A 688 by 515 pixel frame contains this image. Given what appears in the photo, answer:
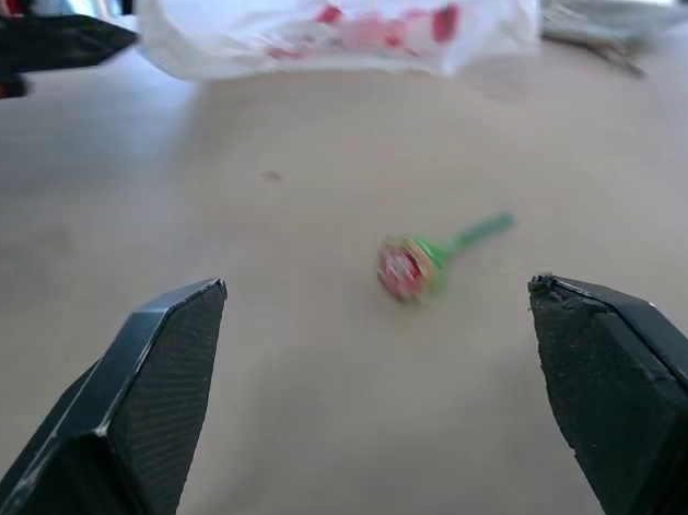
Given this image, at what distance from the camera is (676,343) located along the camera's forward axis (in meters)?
0.065

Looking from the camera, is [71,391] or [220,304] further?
[220,304]

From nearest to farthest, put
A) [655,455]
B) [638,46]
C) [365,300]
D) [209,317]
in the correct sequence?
[655,455] → [209,317] → [365,300] → [638,46]

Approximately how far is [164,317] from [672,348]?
8.0 centimetres

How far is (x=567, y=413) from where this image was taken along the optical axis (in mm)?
82

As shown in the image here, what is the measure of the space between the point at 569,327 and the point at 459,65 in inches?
14.45

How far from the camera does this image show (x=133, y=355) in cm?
6.5

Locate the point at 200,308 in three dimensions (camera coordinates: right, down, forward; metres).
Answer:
(-0.029, 0.011, 0.088)

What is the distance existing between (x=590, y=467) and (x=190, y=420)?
7.0cm

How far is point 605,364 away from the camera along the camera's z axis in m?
0.071

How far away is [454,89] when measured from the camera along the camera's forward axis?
1.158ft

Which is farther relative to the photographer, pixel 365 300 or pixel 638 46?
pixel 638 46

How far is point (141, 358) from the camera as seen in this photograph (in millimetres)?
64

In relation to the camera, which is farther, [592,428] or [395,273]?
[395,273]

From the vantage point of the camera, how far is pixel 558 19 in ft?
1.538

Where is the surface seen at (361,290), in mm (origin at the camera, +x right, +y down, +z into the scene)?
(7, 12, 165)

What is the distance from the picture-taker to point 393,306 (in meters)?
0.157

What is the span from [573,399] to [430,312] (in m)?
0.074

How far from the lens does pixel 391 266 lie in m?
0.164

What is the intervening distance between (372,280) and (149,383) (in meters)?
0.113

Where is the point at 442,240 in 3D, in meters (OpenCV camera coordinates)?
(0.042, -0.008, 0.186)

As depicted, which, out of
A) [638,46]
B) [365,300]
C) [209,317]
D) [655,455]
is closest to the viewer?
[655,455]
